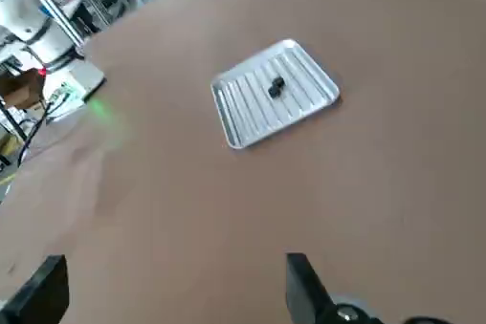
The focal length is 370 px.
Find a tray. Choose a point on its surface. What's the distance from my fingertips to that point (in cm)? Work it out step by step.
Where the fingertips would meet: pixel (179, 255), depth ≈ 15.6 cm
Tray: pixel (252, 110), depth ≈ 67.3 cm
Forward = object depth - fingertip depth = 67.3 - 15.6 = 51.7 cm
Right of the fingertips ≈ 10.2 cm
Down from the fingertips ≈ -8.3 cm
Distance = √(forward² + right² + down²) = √(51.7² + 10.2² + (-8.3)²) = 53.3 cm
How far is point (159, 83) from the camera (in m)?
0.981
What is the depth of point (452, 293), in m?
0.328
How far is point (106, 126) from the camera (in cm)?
94.7
